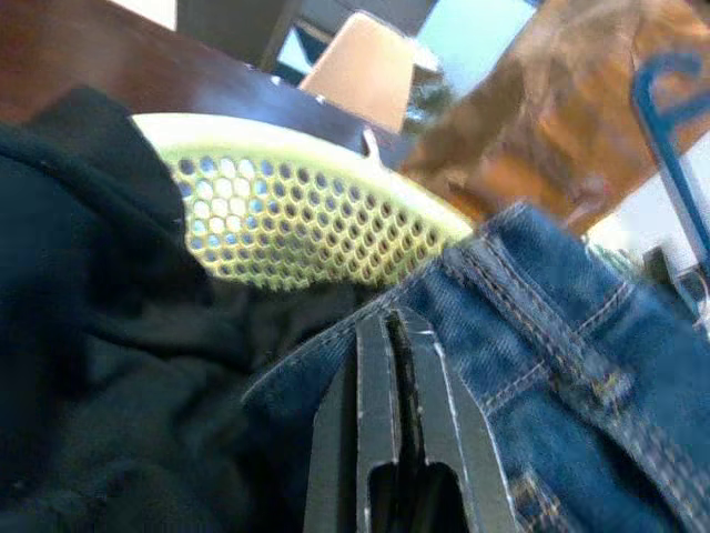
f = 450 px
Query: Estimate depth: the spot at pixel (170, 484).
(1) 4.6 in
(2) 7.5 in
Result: 1
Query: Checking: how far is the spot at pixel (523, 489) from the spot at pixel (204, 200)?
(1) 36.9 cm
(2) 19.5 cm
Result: 2
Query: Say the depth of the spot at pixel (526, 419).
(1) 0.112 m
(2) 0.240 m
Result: 1
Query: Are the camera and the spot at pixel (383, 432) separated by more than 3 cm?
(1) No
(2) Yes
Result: 2
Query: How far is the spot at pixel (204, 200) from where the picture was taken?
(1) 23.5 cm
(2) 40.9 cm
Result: 1
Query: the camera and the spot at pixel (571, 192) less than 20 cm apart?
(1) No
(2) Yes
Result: 1
